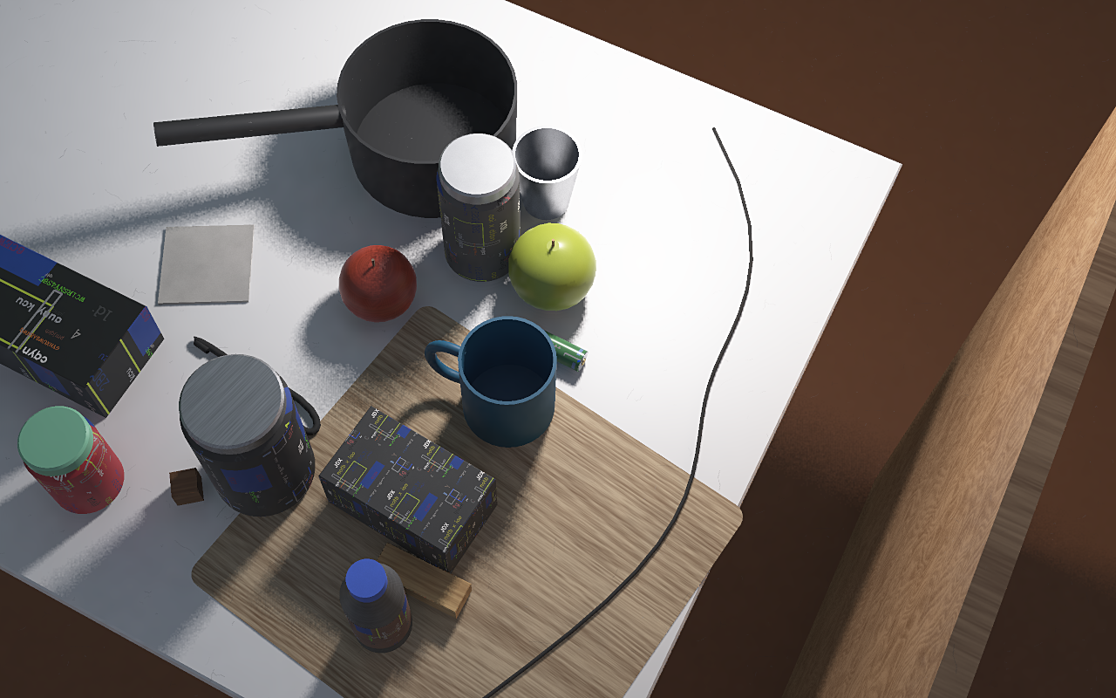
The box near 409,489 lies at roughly 108.3cm from the camera.
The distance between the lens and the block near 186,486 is 112.4cm.
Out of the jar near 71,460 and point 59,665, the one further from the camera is point 59,665.
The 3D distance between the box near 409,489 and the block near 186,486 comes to 20.1cm.
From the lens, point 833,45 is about 230.9cm away.
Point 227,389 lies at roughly 102.4cm from the camera.
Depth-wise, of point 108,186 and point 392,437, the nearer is point 392,437.
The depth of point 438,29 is 127.8cm.
